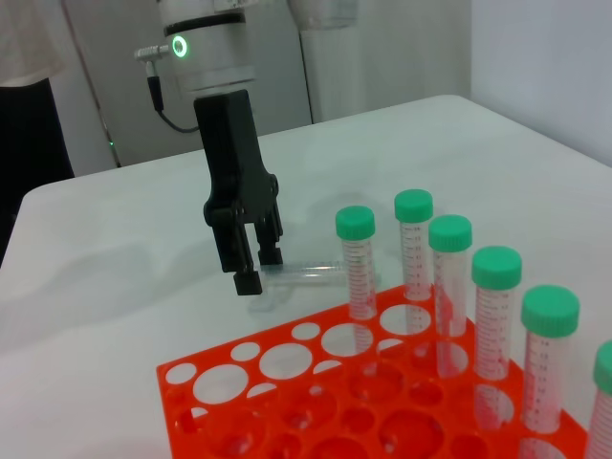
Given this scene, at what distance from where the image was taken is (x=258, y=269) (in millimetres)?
500

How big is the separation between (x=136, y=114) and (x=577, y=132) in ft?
6.028

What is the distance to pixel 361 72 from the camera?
4.745 feet

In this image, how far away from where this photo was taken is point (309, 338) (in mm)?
347

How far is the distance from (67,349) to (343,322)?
0.231 meters

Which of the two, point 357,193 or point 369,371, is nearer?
point 369,371

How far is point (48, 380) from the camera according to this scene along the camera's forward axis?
1.382 ft

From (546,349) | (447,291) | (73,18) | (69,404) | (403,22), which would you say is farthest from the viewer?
(73,18)

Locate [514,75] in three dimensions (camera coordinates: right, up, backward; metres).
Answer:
(0.258, 0.199, -0.744)

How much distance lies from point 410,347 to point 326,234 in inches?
9.56

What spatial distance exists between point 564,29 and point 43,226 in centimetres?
60.3

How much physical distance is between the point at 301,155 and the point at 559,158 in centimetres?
30.2

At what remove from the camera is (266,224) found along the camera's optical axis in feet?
1.570

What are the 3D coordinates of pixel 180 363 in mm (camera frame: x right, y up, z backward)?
(-78, -79, -345)

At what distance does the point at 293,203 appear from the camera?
0.624 metres

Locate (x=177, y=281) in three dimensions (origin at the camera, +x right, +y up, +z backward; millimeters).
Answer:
(-120, -45, -515)

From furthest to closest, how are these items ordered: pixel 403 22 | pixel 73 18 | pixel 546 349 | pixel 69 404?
1. pixel 73 18
2. pixel 403 22
3. pixel 69 404
4. pixel 546 349

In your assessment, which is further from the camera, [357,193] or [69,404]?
[357,193]

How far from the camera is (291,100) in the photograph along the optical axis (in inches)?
83.99

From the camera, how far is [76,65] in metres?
2.077

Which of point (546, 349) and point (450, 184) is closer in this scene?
point (546, 349)

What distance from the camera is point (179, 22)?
37.7cm

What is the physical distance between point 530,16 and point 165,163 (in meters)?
0.479
